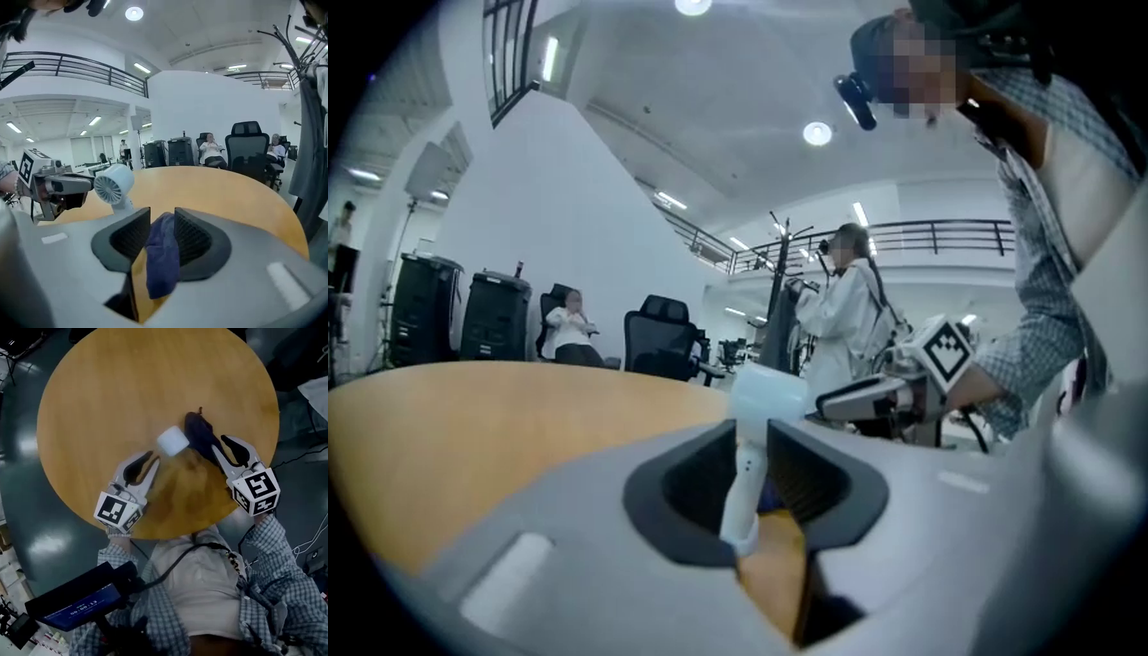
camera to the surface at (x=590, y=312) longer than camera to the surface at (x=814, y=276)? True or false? False
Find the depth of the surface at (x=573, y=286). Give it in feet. Roughly 5.8 ft
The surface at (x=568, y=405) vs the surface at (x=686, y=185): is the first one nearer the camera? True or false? True
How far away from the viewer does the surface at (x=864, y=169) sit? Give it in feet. Roughly 9.2 ft
